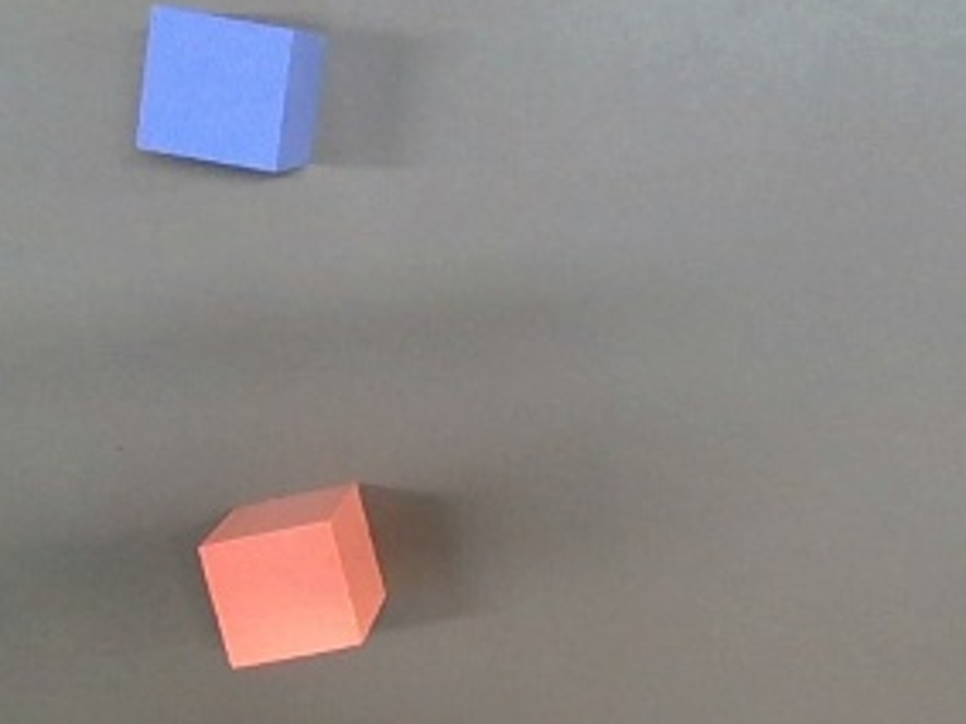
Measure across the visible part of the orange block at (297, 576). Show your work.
Physical span ≈ 7.4 cm
Edge pixels: (214, 598), (372, 558)
Apparent span = √((372 − 214)² + (598 − 558)²) = 163 px
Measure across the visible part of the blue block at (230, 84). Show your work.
Physical span ≈ 6.1 cm
Edge pixels: (217, 163), (241, 22)
Apparent span = √((241 − 217)² + (163 − 22)²) = 143 px
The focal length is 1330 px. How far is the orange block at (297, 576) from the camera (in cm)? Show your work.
Distance from the camera = focal length × physical span / apparent span = 1330 × 7.4 / 163 = 60.4 cm
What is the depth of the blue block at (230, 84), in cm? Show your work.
Distance from the camera = focal length × physical span / apparent span = 1330 × 6.1 / 143 = 56.7 cm
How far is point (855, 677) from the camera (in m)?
0.68
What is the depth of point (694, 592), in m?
0.67
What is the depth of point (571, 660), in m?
0.68
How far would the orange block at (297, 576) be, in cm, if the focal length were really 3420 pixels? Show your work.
Distance from the camera = focal length × physical span / apparent span = 3420 × 7.4 / 163 = 155.3 cm
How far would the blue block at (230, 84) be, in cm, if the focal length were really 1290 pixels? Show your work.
Distance from the camera = focal length × physical span / apparent span = 1290 × 6.1 / 143 = 55.0 cm
